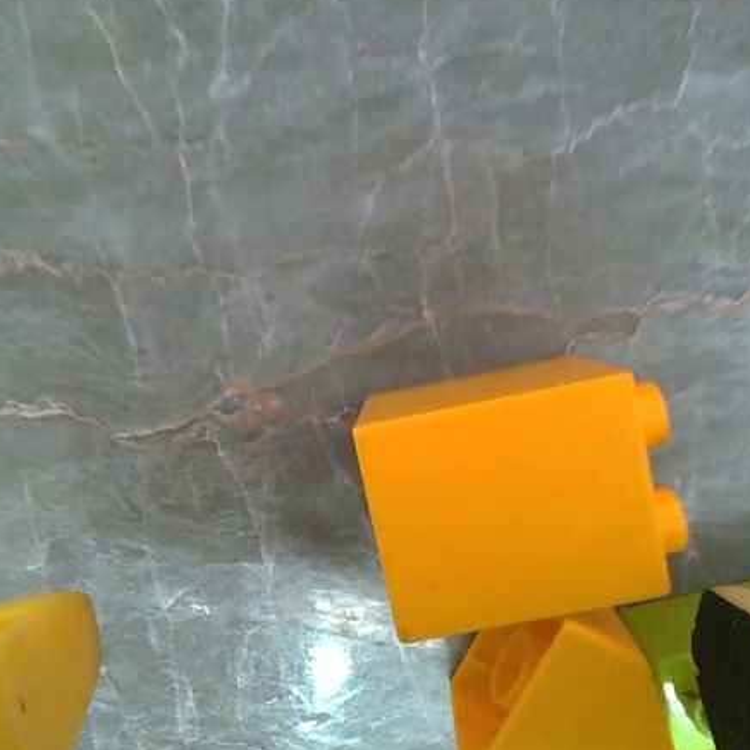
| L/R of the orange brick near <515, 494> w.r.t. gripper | right |
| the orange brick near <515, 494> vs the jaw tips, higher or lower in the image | higher |
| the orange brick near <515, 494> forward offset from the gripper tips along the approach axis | 7 mm |
